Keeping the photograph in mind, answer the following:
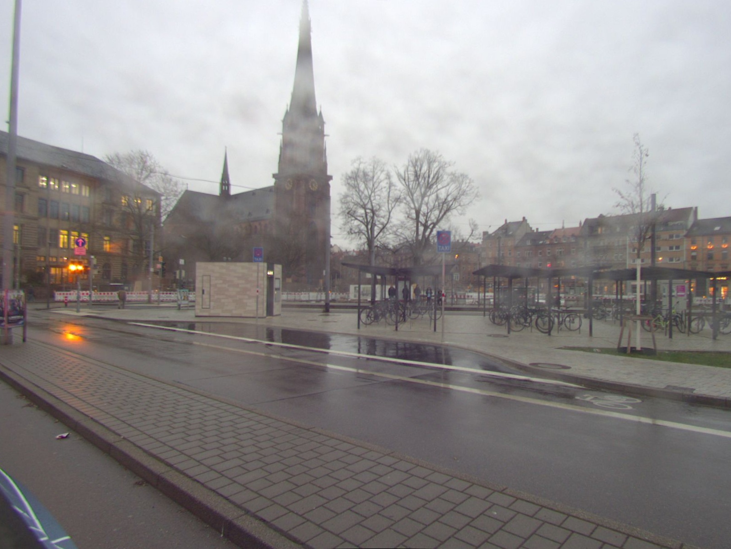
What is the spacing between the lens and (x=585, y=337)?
16488 mm

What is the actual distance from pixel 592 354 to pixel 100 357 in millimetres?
11400

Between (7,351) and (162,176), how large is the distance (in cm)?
6451

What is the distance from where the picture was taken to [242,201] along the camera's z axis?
1963 cm

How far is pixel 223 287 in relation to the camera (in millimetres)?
23781

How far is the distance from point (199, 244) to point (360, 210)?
31.6 meters

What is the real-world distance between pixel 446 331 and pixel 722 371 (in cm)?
991

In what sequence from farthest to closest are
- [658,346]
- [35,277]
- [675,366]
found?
[35,277] → [658,346] → [675,366]

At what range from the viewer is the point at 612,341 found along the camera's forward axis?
15.4 metres

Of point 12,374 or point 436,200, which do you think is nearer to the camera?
point 12,374

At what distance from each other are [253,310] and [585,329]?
15.8 meters

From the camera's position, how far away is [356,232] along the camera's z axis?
67116 millimetres

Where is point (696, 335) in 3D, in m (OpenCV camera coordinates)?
(12.93, 2.31, 17.24)

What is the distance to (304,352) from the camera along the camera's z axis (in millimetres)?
11543

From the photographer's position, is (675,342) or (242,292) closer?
(675,342)

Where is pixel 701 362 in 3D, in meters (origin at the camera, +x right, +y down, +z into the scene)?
(7.73, 1.96, 10.16)

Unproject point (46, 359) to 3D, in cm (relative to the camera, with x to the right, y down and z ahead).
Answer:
(-590, 153, 873)

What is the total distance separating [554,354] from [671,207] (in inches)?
187

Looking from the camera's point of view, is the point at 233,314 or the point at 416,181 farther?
the point at 416,181

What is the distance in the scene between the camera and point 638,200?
41.3ft

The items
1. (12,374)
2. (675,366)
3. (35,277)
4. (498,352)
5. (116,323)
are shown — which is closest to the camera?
(12,374)

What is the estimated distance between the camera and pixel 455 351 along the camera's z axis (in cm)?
1135

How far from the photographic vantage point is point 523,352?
37.3 ft
